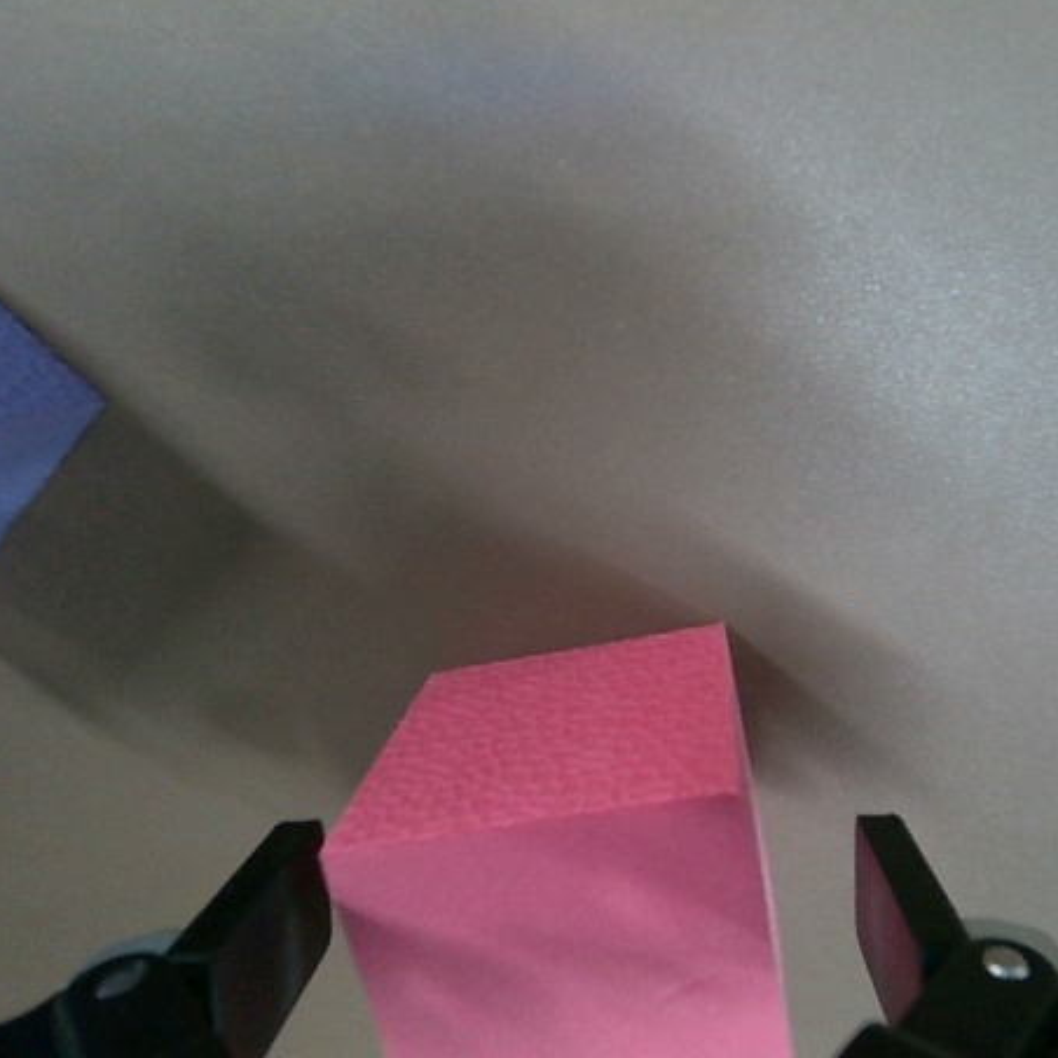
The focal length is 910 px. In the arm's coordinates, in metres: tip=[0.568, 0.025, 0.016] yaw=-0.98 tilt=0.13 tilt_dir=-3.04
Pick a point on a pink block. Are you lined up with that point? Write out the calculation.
Pink block: pixel (546, 871)
Going straight down, the gripper lands at: (594, 829)
Offset right in the image ≈ -0.002 m
Offset up in the image ≈ 0.021 m (measured in the arm's xy plane; from this camera angle, the point appears below the landing spot)
Image right, in the arm's axes = (cos(yaw), sin(yaw)) = (cos(-0.98), sin(-0.98)) = (0.557, -0.830)
Image up, in the arm's axes = (-sin(yaw), cos(yaw)) = (0.830, 0.557)
Move = offset right × image right + offset up × image up = -0.002 × (0.557, -0.830) + 0.021 × (0.830, 0.557) = (0.016, 0.013) m
Goal = tip + move = (0.568, 0.025) + (0.016, 0.013) = (0.584, 0.038) m
Length of the move = √(0.016² + 0.013²) = 0.021 m
Lined up (within 0.02 m)? 0.021 ≥ 0.02, so no
